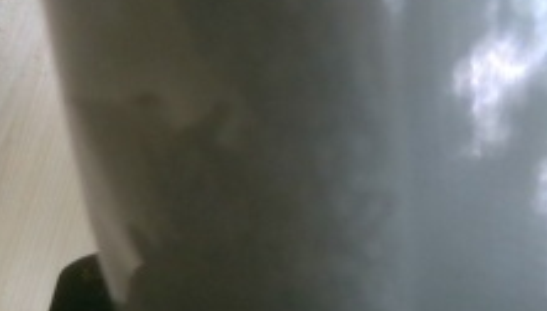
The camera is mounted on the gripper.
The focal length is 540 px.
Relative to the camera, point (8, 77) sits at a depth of 248 millimeters.
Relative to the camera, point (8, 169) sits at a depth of 271 millimeters.
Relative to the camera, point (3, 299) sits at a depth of 309 millimeters.
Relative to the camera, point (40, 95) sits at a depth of 278 millimeters.
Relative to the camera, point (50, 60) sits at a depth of 276 millimeters.
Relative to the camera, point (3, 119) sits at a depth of 253 millimeters.
